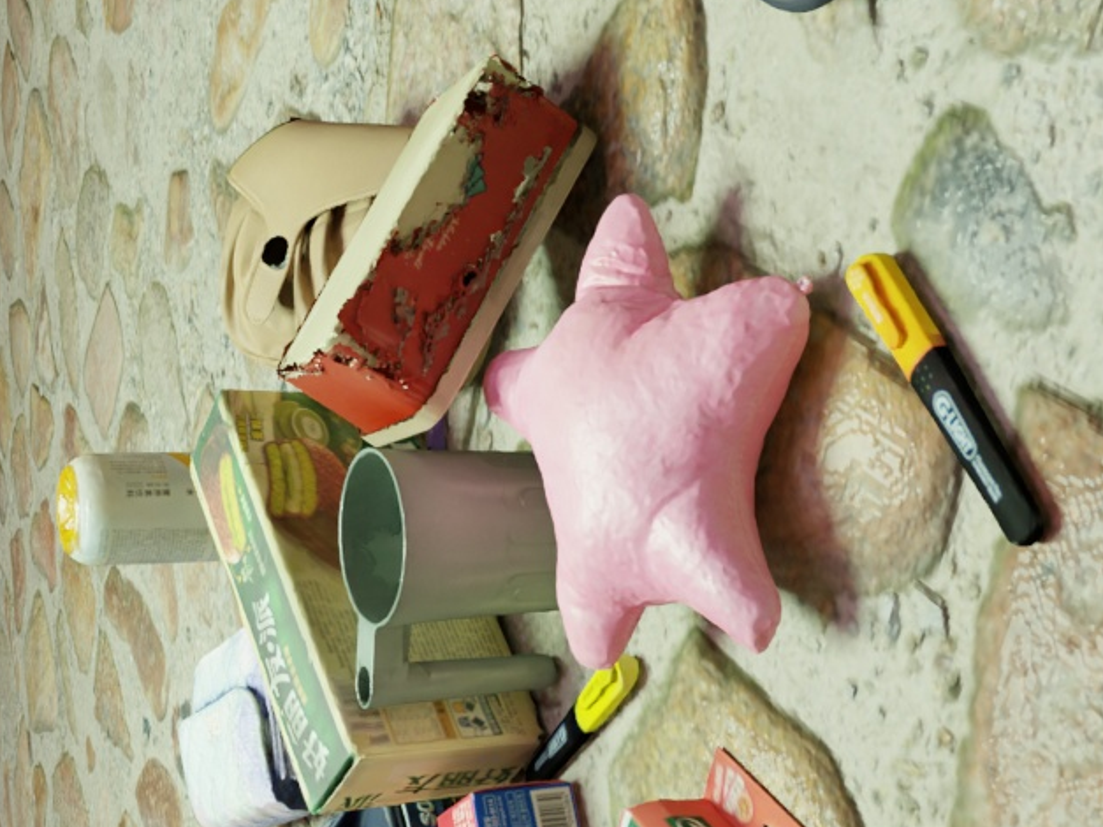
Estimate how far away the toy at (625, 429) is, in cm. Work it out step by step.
Opposite edges: (638, 196), (593, 669)
Real size ≈ 18.8 cm
Apparent size = sqrt((638 - 593)^2 + (669 - 196)^2) = 475 px
Focal length ≈ 1610 px
Depth = focal length * real size / apparent size = 1610 * 18.8 / 475 = 63.7 cm
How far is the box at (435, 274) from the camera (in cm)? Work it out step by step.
Opposite edges: (539, 87), (345, 421)
Real size ≈ 17.8 cm
Apparent size = sqrt((539 - 345)^2 + (421 - 87)^2) = 386 px
Depth = focal length * real size / apparent size = 1610 * 17.8 / 386 = 74.2 cm
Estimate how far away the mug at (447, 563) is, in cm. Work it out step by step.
Opposite edges: (447, 451), (447, 700)
Real size ≈ 11.9 cm
Apparent size = 700 - 451 = 249 px
Depth = focal length * real size / apparent size = 1610 * 11.9 / 249 = 76.9 cm
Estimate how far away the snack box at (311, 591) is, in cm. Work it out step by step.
Opposite edges: (294, 392), (434, 800)
Real size ≈ 23.0 cm
Apparent size = sqrt((434 - 294)^2 + (800 - 392)^2) = 431 px
Depth = focal length * real size / apparent size = 1610 * 23.0 / 431 = 85.9 cm
